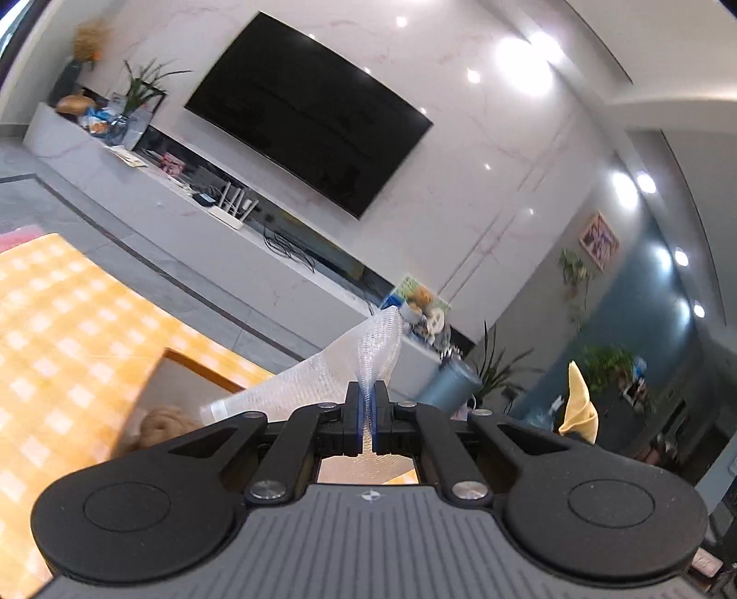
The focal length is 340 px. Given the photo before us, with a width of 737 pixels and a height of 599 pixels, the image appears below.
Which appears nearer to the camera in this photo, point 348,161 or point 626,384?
point 348,161

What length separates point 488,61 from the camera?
1.570m

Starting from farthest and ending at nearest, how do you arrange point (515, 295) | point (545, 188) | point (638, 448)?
point (638, 448) > point (515, 295) > point (545, 188)

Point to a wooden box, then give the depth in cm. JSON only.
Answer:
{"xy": [184, 383], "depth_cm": 34.0}

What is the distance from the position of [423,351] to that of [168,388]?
1.699 m

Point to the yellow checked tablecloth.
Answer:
[60,332]

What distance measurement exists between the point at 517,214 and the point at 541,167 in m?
0.360

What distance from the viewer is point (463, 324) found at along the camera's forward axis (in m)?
2.198

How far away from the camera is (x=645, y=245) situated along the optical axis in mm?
2182

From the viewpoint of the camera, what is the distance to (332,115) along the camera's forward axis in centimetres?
152.1

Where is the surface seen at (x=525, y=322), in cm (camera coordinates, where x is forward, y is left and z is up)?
(225.9, -110.0, -10.2)

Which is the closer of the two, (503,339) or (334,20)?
(334,20)

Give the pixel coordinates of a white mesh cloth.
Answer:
(376, 343)

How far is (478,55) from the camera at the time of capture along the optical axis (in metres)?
1.549

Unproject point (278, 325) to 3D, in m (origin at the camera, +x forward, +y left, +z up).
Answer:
(1.751, 0.481, -0.088)

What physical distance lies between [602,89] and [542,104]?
459mm

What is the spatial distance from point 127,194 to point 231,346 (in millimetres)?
990

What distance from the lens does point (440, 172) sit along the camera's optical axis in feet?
5.908

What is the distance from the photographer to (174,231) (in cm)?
147.4

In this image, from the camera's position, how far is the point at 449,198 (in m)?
1.866
